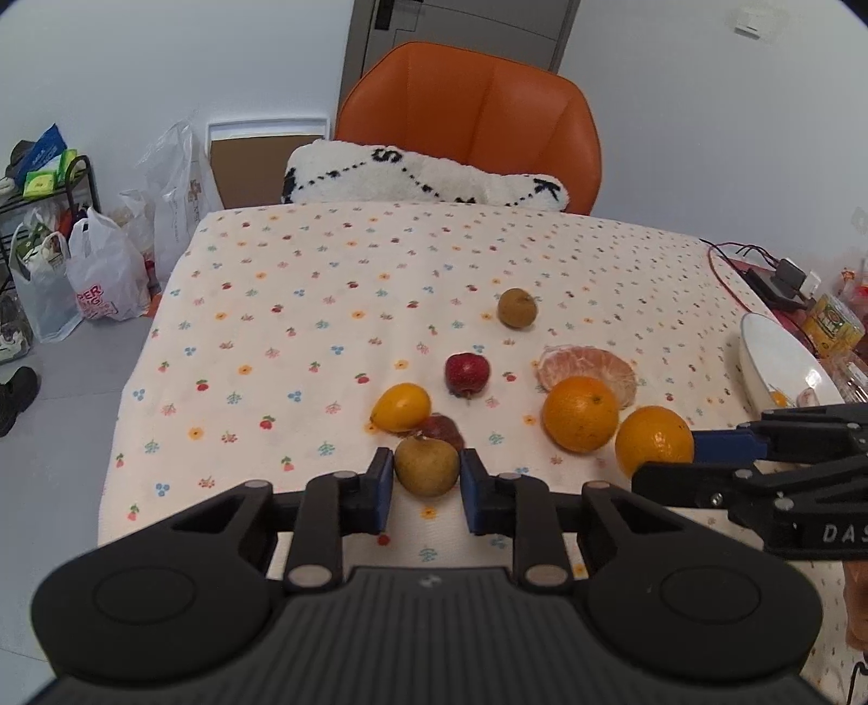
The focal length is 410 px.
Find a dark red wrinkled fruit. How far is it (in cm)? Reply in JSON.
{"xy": [465, 370], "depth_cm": 21.2}
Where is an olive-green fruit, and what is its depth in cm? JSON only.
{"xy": [426, 463], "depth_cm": 14.8}
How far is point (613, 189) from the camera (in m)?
1.24
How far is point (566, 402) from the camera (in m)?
0.20
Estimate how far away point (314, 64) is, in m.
1.10
